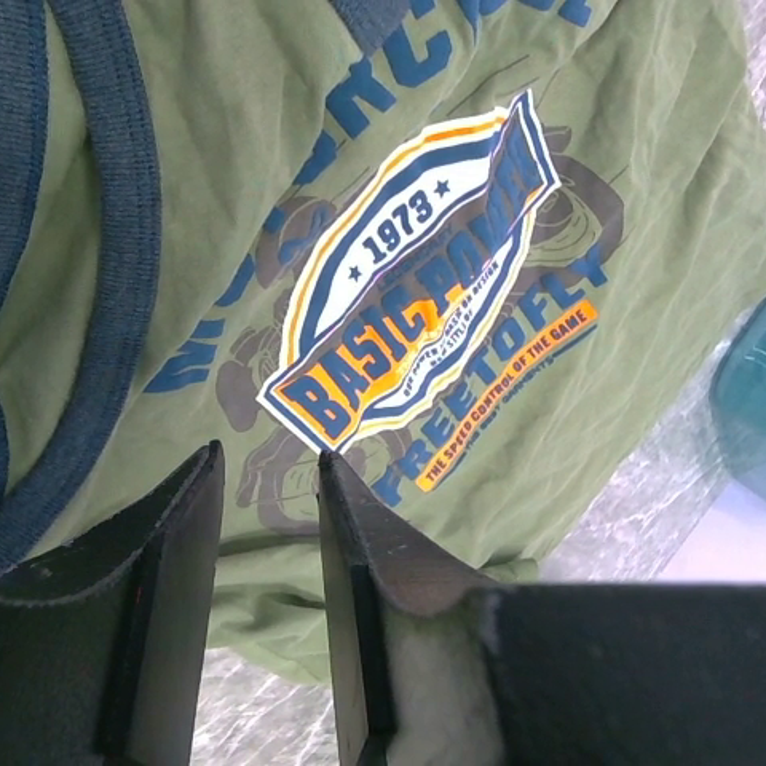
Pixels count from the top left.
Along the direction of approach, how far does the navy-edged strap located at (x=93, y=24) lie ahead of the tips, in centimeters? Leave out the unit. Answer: 8.3
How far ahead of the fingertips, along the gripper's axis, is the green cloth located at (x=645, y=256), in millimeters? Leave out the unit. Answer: 230
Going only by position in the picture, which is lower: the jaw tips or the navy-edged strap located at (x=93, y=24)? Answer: The jaw tips
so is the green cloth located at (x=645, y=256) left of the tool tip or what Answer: No
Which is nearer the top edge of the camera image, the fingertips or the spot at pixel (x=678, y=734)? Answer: The fingertips
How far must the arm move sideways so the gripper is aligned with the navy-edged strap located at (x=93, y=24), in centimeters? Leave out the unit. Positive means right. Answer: -4.4
